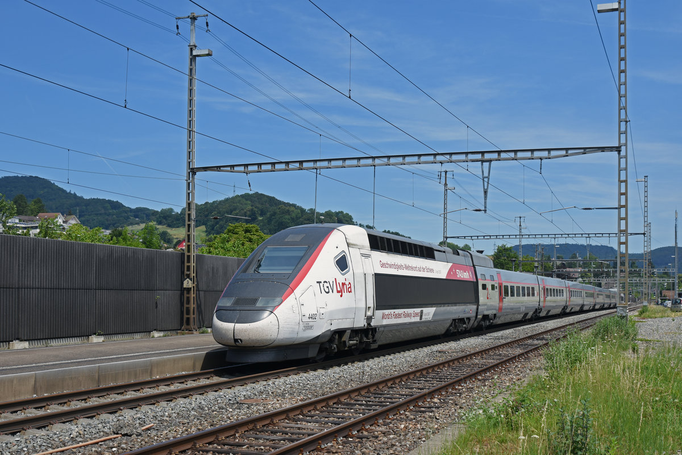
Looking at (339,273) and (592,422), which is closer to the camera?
(592,422)

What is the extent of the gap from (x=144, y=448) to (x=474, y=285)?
21136mm

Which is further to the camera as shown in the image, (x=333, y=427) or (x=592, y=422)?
(x=333, y=427)

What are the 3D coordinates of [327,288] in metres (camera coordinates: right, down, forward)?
(-0.31, 1.43, 14.83)

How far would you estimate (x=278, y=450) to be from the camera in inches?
281

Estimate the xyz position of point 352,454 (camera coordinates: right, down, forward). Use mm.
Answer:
(139, 2696, 7551)

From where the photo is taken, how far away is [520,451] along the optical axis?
6.41 meters

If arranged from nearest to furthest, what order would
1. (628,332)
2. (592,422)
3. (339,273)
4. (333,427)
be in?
(592,422) < (333,427) < (339,273) < (628,332)

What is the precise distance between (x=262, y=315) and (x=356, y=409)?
12.6 feet

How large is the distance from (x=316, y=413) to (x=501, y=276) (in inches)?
897

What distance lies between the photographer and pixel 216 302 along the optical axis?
28.1 metres

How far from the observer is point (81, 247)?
20.8 m

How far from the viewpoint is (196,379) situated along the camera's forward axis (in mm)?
13070

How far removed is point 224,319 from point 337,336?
332cm

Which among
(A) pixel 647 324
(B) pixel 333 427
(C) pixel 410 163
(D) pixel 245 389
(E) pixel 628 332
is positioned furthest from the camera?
(A) pixel 647 324

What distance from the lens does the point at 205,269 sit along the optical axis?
2708 cm

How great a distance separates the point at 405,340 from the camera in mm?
20016

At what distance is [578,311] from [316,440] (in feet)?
187

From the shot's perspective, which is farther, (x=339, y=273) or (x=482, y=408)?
(x=339, y=273)

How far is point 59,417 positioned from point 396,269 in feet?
38.0

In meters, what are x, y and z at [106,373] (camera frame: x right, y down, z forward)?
(-4.52, 2.82, 12.23)

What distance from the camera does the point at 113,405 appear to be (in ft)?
32.0

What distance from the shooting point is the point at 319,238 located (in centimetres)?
1552
